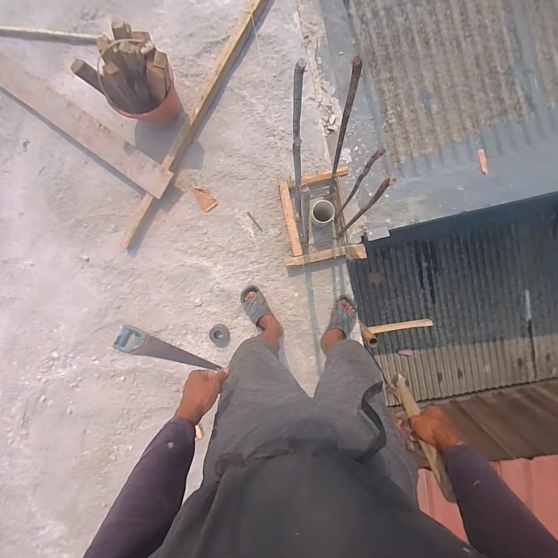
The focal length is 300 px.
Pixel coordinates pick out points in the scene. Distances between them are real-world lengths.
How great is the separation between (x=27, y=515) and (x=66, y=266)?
1.66 metres

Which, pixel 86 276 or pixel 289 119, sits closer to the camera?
pixel 289 119

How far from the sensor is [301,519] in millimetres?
252

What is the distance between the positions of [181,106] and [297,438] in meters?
1.44

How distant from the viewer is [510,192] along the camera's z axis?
160.4 centimetres

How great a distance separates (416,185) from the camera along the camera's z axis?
5.450 ft

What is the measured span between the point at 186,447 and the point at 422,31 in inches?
94.24

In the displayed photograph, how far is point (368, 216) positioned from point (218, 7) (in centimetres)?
128.2

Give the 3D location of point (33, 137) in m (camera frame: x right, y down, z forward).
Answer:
(-1.215, -0.699, 1.492)

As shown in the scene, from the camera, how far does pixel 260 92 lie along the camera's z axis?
139.6cm

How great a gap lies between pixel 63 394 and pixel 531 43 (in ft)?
11.10

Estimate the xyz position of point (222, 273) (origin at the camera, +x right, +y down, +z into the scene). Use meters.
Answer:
(-0.277, -0.026, 1.481)

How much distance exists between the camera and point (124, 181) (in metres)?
1.48

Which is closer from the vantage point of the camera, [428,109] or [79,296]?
[79,296]

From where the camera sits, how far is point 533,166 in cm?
167.9

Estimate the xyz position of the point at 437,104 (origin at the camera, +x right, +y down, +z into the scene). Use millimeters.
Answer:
(946, -1040, 1772)

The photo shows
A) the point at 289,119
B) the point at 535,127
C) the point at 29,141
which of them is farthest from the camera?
the point at 535,127

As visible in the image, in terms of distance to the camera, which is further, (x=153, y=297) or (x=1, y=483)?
(x=1, y=483)

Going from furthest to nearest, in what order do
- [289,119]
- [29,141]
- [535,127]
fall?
[535,127]
[29,141]
[289,119]

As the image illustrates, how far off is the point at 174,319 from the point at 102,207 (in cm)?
66.3

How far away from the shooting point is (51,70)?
148.0cm

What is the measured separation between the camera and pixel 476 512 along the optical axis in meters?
0.43

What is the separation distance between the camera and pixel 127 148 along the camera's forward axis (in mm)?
1363
